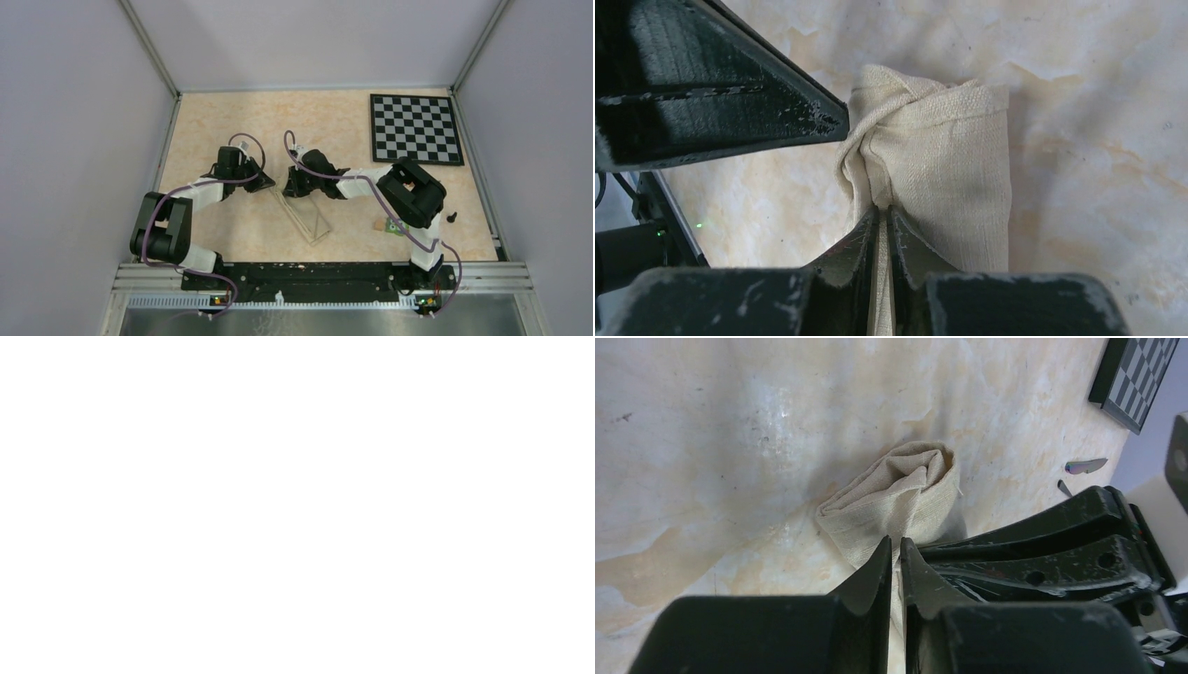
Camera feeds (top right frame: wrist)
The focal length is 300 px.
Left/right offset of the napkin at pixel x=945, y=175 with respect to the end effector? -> Right 2.5 cm.
